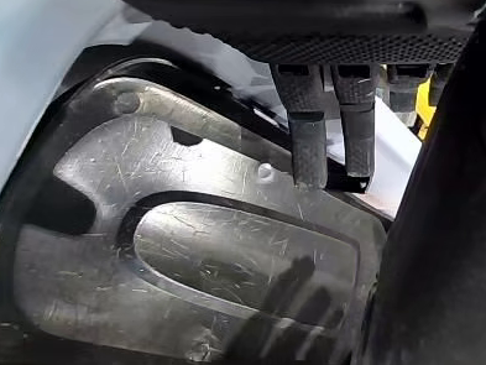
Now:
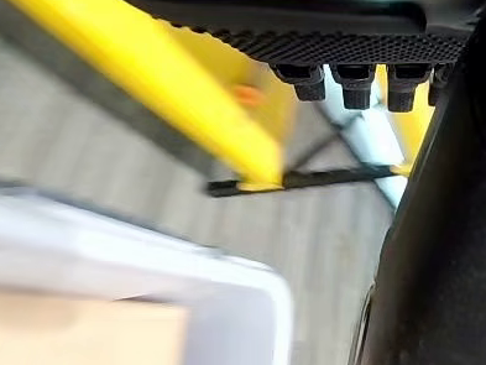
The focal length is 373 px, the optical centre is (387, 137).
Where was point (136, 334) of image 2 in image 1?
hidden
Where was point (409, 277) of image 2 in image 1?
on the gripper
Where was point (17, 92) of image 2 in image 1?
hidden
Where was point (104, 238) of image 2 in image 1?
hidden
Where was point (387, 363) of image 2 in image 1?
on the gripper
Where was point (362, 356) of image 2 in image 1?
on the gripper
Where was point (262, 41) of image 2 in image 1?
on the gripper
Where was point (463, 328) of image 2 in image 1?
on the gripper
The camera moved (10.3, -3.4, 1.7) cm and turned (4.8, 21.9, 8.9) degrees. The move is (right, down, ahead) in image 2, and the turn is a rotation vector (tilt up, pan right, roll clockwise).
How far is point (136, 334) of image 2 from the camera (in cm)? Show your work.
Match in image 1: hidden, so can't triangulate
Depth by eye: about 27.8 cm
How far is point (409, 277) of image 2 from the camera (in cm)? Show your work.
Match in image 1: it moves with the camera, so can't triangulate
Depth by eye: about 7.1 cm
